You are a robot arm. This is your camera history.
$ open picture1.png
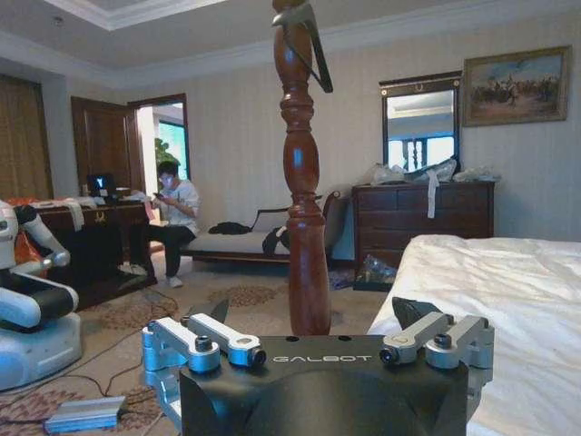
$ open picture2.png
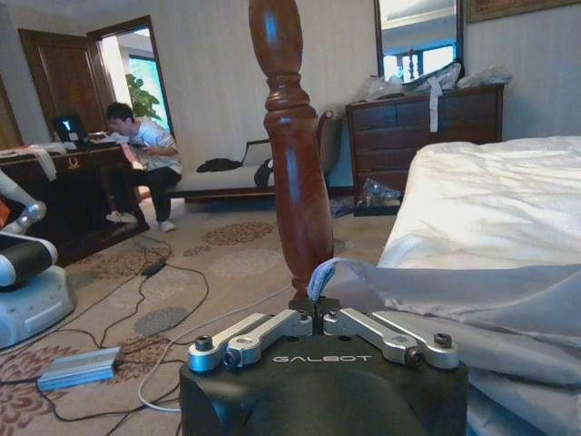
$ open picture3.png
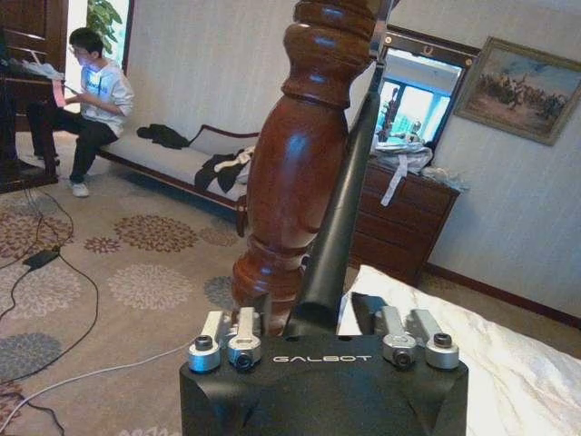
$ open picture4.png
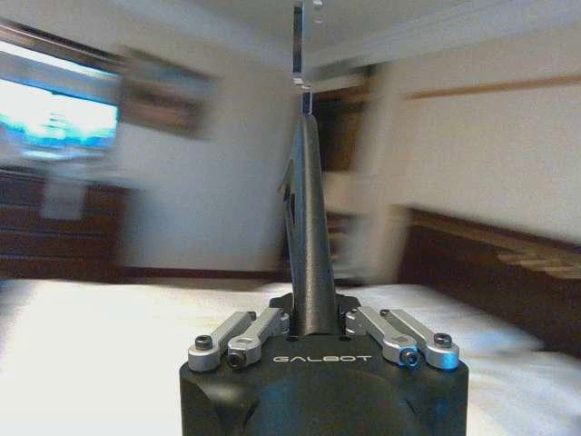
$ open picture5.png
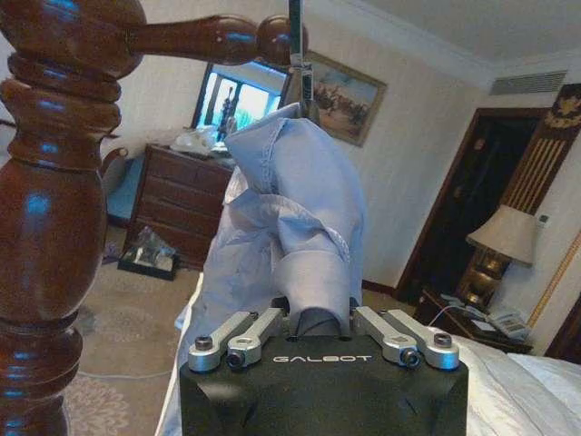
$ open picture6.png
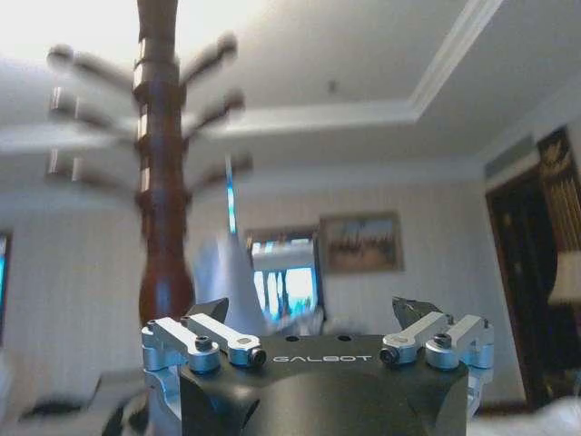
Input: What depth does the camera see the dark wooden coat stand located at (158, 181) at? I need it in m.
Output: 0.5
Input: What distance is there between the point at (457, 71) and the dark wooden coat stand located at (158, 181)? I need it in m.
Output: 2.3
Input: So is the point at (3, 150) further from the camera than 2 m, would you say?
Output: yes
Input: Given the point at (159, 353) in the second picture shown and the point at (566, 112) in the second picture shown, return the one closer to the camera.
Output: point at (159, 353) in the second picture shown
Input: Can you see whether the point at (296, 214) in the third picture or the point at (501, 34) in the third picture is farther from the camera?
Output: point at (501, 34) in the third picture
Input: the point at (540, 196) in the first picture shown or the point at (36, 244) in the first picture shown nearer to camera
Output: point at (36, 244) in the first picture shown
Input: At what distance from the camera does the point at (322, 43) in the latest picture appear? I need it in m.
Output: 2.1
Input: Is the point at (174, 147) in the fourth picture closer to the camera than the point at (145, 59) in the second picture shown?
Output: yes
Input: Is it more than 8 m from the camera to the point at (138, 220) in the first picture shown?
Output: no
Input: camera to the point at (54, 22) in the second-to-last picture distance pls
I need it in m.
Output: 0.2
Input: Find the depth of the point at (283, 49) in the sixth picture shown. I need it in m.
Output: 2.1
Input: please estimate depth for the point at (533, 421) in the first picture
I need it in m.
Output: 0.4
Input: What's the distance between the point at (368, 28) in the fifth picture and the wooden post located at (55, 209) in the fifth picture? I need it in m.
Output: 3.4
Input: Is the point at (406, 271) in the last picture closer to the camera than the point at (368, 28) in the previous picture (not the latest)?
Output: no
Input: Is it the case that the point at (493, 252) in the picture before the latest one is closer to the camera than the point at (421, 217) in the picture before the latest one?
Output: yes
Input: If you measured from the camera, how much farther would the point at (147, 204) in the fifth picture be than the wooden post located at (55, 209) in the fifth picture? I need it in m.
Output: 2.5
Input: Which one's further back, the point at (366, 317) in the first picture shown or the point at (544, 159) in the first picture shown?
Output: point at (544, 159) in the first picture shown
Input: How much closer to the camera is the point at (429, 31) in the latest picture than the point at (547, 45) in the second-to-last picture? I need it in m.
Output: 0.6
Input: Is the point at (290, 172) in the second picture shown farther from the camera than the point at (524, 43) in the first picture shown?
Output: no
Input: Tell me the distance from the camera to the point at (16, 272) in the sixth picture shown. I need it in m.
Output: 3.5
